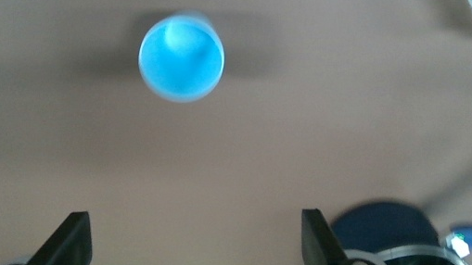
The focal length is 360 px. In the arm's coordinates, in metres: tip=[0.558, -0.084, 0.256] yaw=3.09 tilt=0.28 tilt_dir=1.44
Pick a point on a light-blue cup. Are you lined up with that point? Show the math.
Light-blue cup: pixel (180, 55)
Going straight down, the gripper lands at: (212, 64)
Gap right in the picture ≈ -0.037 m
Gap up in the picture ≈ -0.005 m (measured parallel to the ground, though from here the point appears above the landing spot)
Picture right, in the arm's axes = (cos(yaw), sin(yaw)) = (cos(3.09), sin(3.09)) = (-0.999, 0.052)
Picture up, in the arm's axes = (-sin(yaw), cos(yaw)) = (-0.052, -0.999)
Move = gap right × picture right + gap up × picture up = -0.037 × (-0.999, 0.052) + (-0.005) × (-0.052, -0.999) = (0.037, 0.003) m
Target = tip + move = (0.558, -0.084) + (0.037, 0.003) = (0.595, -0.081) m
Distance to move = √(0.037² + 0.003²) = 0.037 m
Lined up (within 0.02 m)? 0.037 ≥ 0.02, so no
